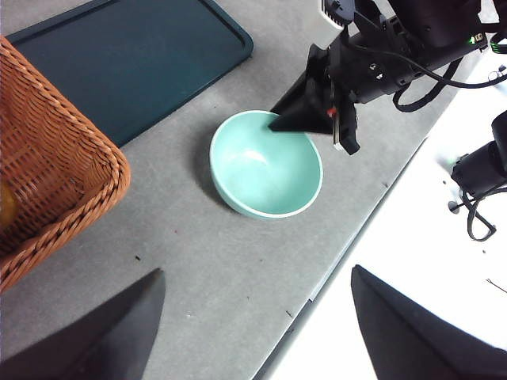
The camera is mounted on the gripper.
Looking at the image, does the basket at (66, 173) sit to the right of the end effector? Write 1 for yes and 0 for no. 0
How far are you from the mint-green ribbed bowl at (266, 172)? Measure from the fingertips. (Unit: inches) 11.7 inches
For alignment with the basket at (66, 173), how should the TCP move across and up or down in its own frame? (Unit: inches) left by 7.1 inches / down by 1.3 inches
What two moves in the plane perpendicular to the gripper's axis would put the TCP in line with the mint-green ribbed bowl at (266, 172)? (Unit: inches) right by 0.3 inches / down by 2.2 inches
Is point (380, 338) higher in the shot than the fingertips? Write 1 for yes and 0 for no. 0
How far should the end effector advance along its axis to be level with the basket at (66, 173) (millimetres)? 215 millimetres
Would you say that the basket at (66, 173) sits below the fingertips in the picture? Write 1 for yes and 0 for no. 0
